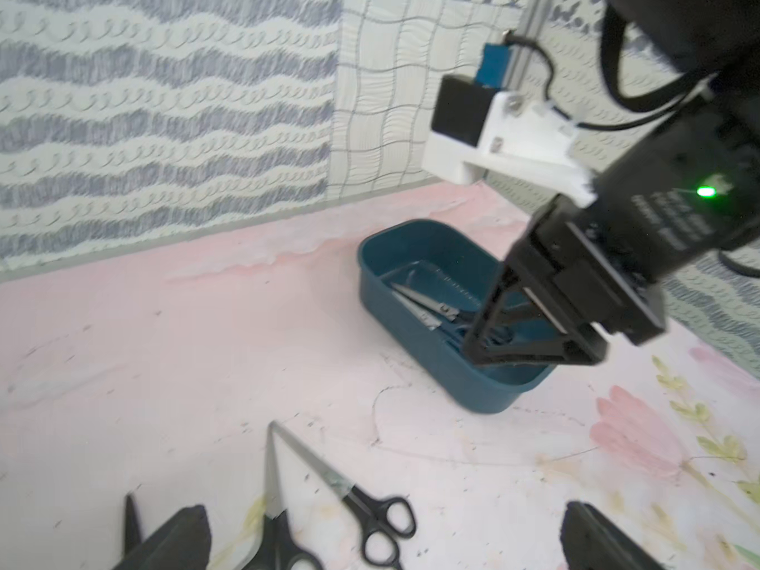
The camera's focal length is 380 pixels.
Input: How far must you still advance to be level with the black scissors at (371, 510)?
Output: 14.4 cm
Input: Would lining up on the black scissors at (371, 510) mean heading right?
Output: No
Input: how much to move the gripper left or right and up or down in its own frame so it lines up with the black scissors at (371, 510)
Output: 1.1 cm left; 18.4 cm down
